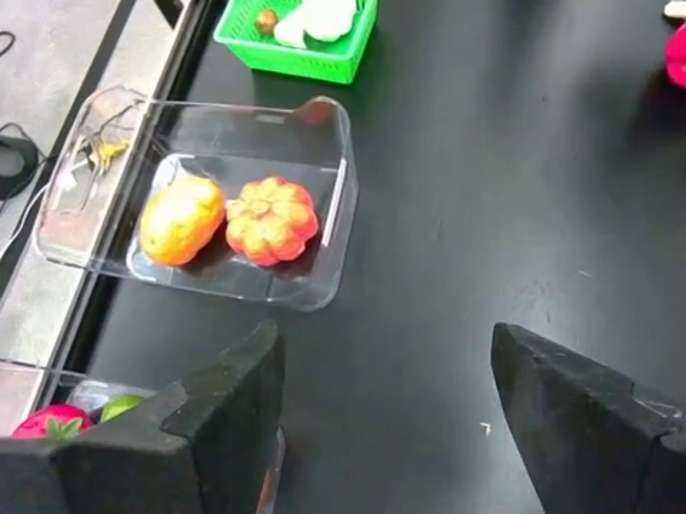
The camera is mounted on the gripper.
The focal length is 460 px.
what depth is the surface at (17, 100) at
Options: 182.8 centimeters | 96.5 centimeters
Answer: 182.8 centimeters
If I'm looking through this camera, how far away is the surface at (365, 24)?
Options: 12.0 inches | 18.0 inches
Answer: 18.0 inches
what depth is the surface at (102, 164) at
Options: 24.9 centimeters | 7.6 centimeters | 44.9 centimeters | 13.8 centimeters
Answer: 44.9 centimeters
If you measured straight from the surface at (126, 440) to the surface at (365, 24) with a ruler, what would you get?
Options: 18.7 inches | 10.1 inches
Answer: 18.7 inches
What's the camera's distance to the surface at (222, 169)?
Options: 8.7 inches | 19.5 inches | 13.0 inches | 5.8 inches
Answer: 19.5 inches
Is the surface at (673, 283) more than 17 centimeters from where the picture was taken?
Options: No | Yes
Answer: Yes
